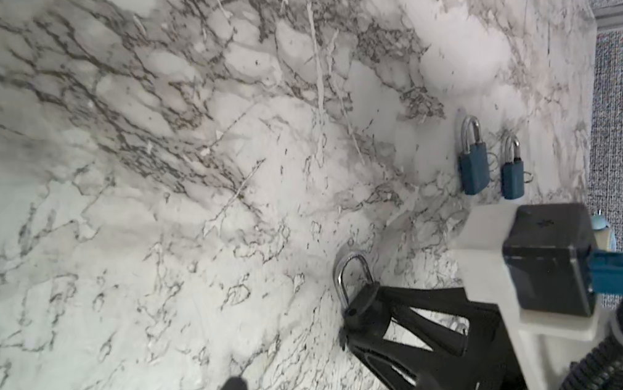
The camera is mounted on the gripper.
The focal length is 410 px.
Question: Please tell me the depth of pixel [558, 313] as seen from the camera.
Answer: That's 16 cm.

Question: Pixel [64, 214] is how far from pixel [198, 54]?
Answer: Looks like 8 cm.

Question: From where the camera stands, is pixel [480, 140] or pixel [466, 314] closer?
Answer: That would be pixel [466, 314].

Question: Distance of pixel [64, 214] from the lens?
Answer: Maybe 15 cm.

Question: Compare the depth of pixel [306, 28] and pixel [198, 54]; which is closer to the camera?
Answer: Pixel [198, 54] is the nearer one.

Question: Tell me how far into the scene pixel [375, 151] sits, measured from the camera.
Answer: Pixel [375, 151] sits about 27 cm away.

Question: Determine the distance from pixel [306, 28] to pixel [375, 151].
Answer: About 9 cm, straight-line.

Question: Next, the distance between pixel [466, 314] and pixel [480, 140].
Answer: Around 19 cm, point to point.

